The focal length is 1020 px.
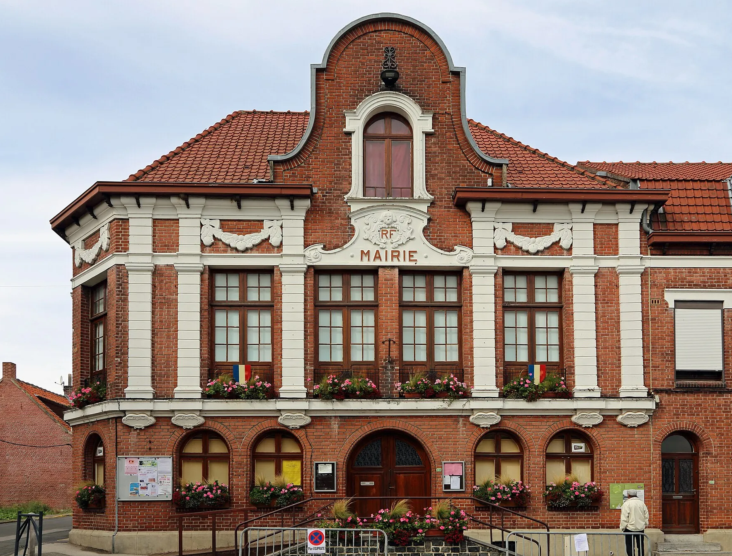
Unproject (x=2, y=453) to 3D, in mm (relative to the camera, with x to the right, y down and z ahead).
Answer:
(-16112, 7787, 45266)

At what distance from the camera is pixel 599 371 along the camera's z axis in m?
24.7

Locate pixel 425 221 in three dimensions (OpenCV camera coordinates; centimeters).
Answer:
(147, -138, 2491)

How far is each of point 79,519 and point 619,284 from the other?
14.6m

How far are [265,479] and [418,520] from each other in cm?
489

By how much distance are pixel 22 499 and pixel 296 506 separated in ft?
83.5

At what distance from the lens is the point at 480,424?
79.5ft

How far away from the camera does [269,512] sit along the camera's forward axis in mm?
21936

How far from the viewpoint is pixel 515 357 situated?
2504 cm

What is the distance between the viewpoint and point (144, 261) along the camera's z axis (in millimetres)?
24358

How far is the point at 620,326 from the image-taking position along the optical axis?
24896mm

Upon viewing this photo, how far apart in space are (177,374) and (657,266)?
39.5 feet

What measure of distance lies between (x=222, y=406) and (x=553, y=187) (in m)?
9.66

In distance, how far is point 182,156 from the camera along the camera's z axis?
2639cm

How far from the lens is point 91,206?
82.7 ft

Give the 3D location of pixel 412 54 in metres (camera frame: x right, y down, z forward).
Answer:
(1.17, -5.65, 25.73)

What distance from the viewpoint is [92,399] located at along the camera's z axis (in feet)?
83.4

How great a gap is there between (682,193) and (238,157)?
11552 mm
